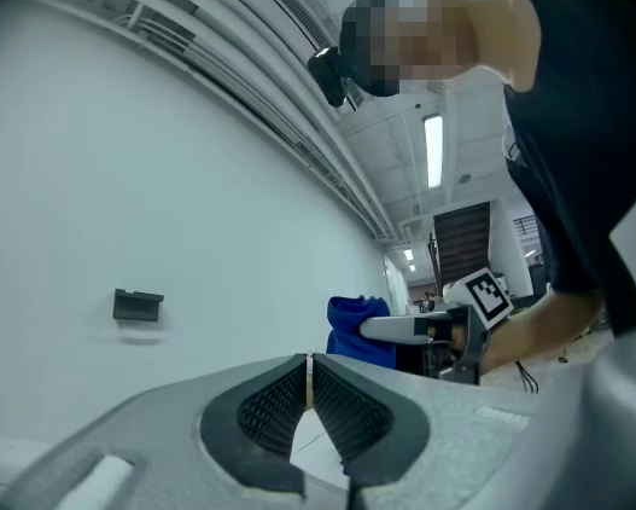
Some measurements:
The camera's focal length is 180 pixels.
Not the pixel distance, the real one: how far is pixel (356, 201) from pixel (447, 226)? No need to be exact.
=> 2.3 m.
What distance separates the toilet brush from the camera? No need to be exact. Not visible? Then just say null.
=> null
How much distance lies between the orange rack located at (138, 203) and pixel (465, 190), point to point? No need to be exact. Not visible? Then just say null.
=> null
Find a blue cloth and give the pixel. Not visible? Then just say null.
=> (352, 320)
